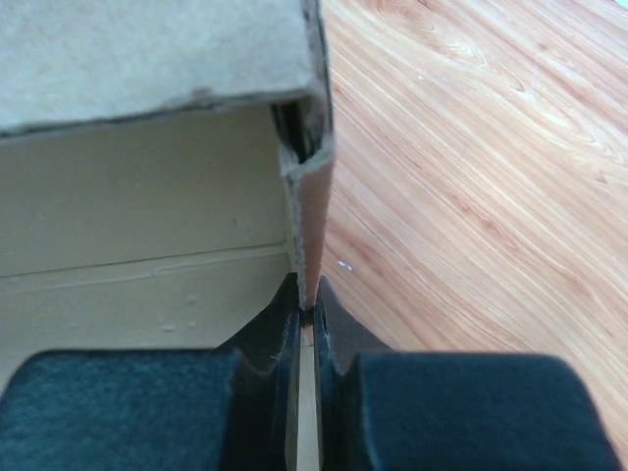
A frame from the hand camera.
Query: Estimate how far from the lens pixel (392, 133) is. Use inches. Roughly is fine.
Result: ~11 inches
Query: In terms of depth, which comes first from the camera: pixel (412, 347) or pixel (208, 264)?
Result: Pixel (208, 264)
Query: Which object lies further away from the lens, pixel (219, 295) or pixel (367, 435)?
Result: Pixel (219, 295)
Query: Camera distance of pixel (367, 221)? Use inches. Roughly is fine.
Result: ~10 inches
